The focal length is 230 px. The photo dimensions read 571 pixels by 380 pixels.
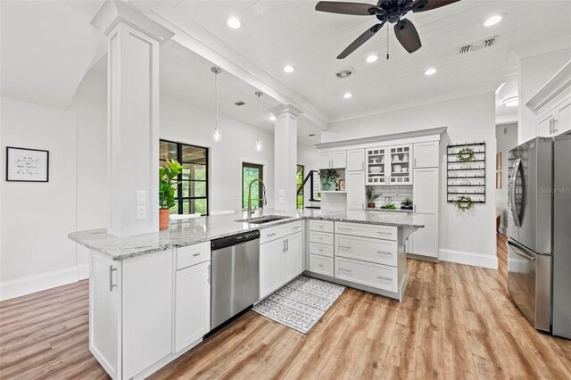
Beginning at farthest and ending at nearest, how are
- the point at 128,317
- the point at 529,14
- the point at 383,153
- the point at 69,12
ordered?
1. the point at 383,153
2. the point at 529,14
3. the point at 69,12
4. the point at 128,317

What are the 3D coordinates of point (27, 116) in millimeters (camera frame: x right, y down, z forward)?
(-3294, -939, 2979)

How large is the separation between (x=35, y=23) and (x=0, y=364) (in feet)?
9.09

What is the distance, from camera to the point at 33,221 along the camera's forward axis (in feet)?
9.94

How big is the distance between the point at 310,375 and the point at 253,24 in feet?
10.6

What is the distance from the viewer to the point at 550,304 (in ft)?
6.93

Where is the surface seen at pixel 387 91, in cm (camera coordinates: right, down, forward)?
(185, -178, 423)

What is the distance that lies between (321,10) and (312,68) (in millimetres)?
1507

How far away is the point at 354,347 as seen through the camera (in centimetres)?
198

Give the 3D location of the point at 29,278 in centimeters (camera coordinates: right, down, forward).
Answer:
(-324, 113, 296)

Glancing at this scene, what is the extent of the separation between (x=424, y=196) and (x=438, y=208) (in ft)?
0.99

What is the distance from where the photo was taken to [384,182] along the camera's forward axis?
15.4 ft

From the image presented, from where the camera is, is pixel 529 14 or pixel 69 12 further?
pixel 529 14

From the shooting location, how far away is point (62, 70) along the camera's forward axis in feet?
8.41

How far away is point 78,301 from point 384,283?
12.0 ft

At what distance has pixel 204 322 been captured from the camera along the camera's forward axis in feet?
6.48

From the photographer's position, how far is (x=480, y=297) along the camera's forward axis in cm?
290

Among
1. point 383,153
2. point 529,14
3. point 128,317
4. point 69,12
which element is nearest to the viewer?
point 128,317

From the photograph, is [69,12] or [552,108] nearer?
[69,12]

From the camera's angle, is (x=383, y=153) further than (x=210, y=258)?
Yes

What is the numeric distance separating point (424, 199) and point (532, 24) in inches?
104

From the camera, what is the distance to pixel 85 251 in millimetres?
3428

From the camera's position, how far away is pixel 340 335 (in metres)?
2.14
